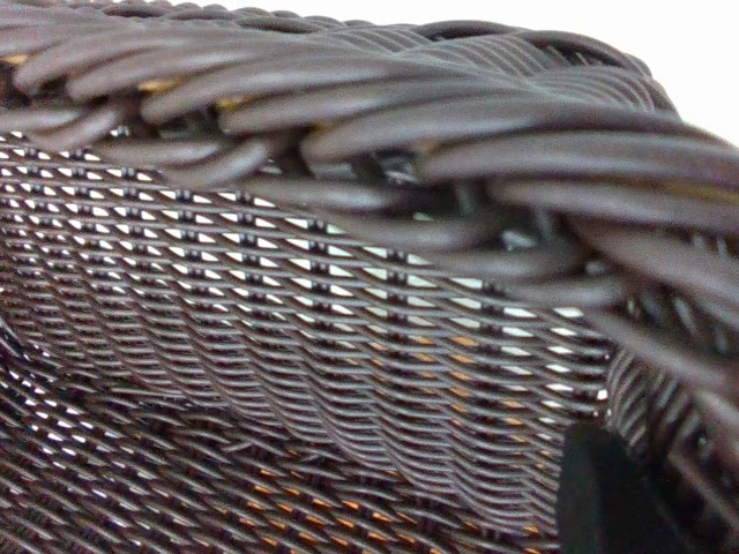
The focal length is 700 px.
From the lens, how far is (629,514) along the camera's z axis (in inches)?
3.66

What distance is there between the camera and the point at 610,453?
11.0 centimetres

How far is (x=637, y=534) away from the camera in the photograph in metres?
0.088

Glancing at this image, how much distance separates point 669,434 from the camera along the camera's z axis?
0.119 metres
